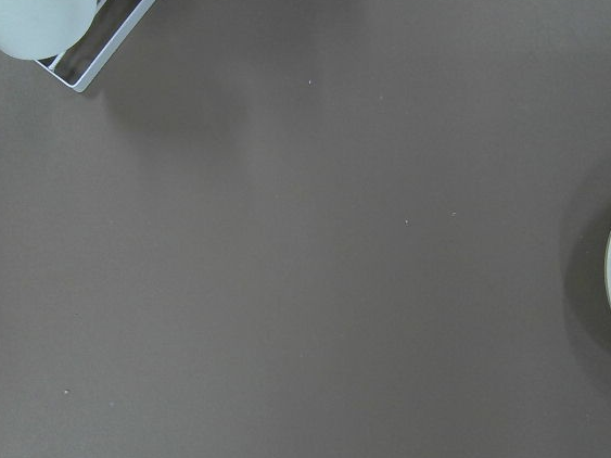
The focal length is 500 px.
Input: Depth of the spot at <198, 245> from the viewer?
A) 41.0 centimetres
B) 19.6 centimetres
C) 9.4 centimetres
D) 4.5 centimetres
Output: A
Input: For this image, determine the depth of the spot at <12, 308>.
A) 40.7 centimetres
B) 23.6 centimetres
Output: A
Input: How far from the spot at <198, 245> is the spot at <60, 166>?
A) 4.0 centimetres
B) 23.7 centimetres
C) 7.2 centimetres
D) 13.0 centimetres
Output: D
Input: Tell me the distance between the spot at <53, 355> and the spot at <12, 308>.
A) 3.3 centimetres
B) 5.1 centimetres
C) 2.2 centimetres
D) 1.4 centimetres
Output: B
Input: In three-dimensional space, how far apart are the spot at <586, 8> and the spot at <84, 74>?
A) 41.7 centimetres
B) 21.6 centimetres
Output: A
